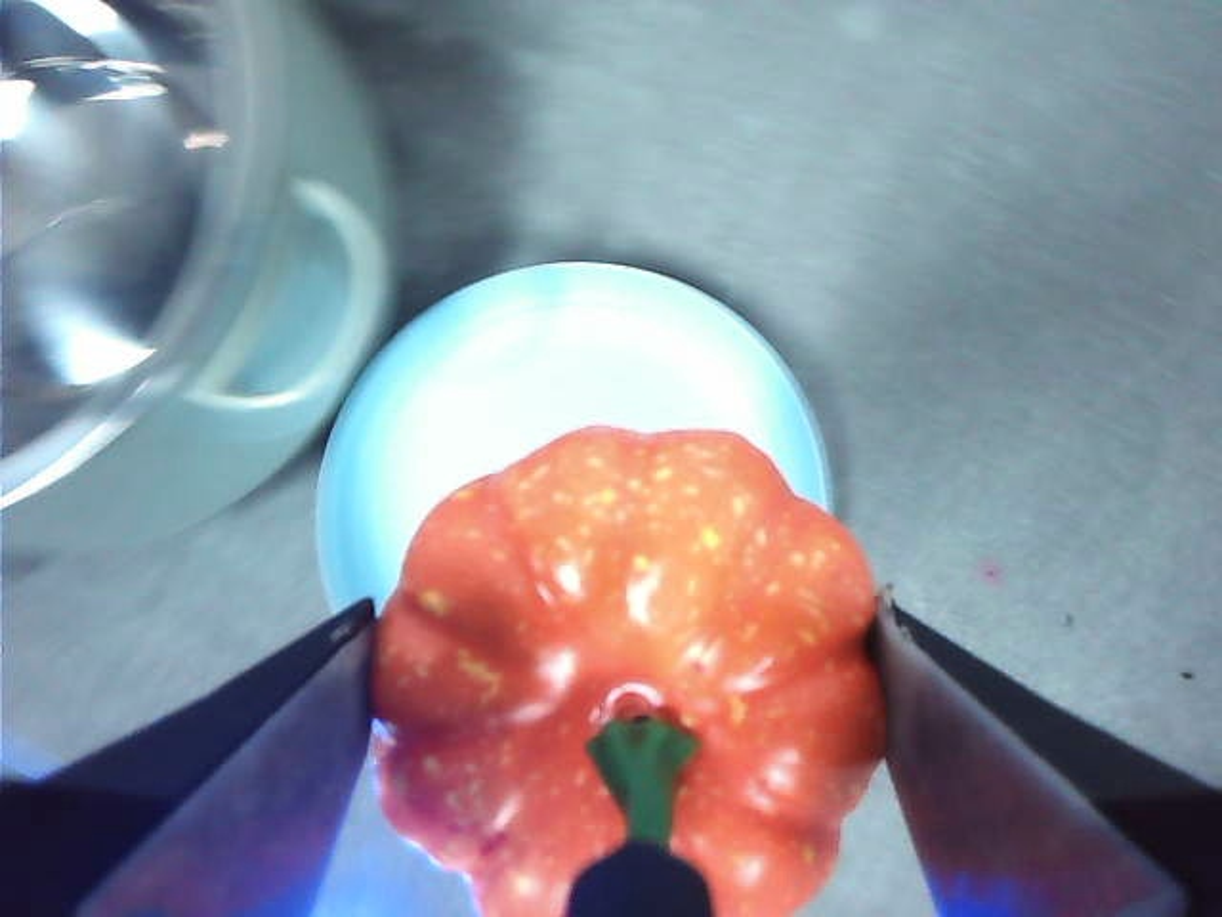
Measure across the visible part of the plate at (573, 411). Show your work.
Real size ≈ 18.8 cm
Edge pixels: (324, 460), (786, 366)
Apparent size = √((786 - 324)² + (460 - 366)²) = 471 px
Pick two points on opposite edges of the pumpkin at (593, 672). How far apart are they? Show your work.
Real size ≈ 7.0 cm
Edge pixels: (377, 672), (875, 672)
Apparent size = 875 - 377 = 498 px
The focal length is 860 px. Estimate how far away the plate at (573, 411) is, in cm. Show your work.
Distance = focal length · real size / apparent size = 860 · 18.8 / 471 = 34.3 cm
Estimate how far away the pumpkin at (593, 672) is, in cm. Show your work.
Distance = focal length · real size / apparent size = 860 · 7.0 / 498 = 12.1 cm
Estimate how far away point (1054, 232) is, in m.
0.37
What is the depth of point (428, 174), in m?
0.38
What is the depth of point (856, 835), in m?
0.36
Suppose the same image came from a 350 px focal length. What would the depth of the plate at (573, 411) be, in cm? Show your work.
Distance = focal length · real size / apparent size = 350 · 18.8 / 471 = 14.0 cm
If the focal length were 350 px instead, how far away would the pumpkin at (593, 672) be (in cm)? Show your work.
Distance = focal length · real size / apparent size = 350 · 7.0 / 498 = 4.9 cm
